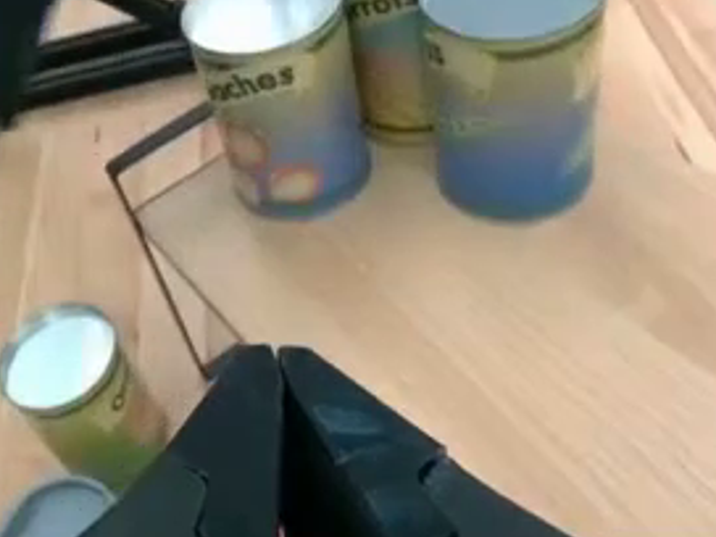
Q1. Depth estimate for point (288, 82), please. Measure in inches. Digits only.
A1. 13.5

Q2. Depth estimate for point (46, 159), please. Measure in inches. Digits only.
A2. 27.0

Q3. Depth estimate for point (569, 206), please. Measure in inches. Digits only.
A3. 14.9

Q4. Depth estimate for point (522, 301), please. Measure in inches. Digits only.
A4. 14.0

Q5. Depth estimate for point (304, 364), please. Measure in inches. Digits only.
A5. 3.9

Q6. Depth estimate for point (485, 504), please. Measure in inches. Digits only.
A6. 2.7

